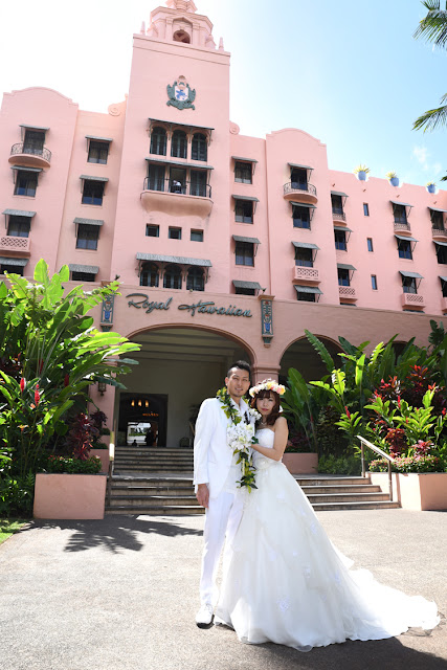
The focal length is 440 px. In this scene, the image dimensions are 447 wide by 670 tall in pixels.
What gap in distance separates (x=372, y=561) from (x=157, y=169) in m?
21.2

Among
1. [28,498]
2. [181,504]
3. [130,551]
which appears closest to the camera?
[130,551]

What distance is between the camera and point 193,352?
22094 mm

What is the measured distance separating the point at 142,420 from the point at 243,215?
42.0ft

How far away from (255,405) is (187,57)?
2613 centimetres

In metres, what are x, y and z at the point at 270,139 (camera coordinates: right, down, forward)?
(2.74, -11.35, 25.77)

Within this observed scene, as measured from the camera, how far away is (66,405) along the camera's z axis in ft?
27.0

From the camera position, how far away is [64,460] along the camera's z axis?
346 inches

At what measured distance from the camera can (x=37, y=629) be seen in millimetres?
3002

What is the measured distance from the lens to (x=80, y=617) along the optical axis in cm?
324

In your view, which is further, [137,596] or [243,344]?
[243,344]

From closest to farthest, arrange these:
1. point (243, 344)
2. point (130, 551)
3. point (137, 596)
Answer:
1. point (137, 596)
2. point (130, 551)
3. point (243, 344)

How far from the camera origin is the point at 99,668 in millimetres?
2488

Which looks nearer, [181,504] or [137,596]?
[137,596]

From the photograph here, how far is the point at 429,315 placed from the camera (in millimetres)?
18625

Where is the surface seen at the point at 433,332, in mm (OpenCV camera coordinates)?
(7809, -97, 16453)

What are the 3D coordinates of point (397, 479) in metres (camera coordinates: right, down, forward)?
(4.00, 3.33, 10.20)

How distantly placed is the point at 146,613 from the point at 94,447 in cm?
1004

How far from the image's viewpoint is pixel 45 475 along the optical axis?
8.12 meters

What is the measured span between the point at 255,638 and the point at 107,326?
13217 millimetres

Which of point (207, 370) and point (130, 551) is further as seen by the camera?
point (207, 370)

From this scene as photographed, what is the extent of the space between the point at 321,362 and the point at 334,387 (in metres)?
9.25

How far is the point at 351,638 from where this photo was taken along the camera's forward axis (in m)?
2.98
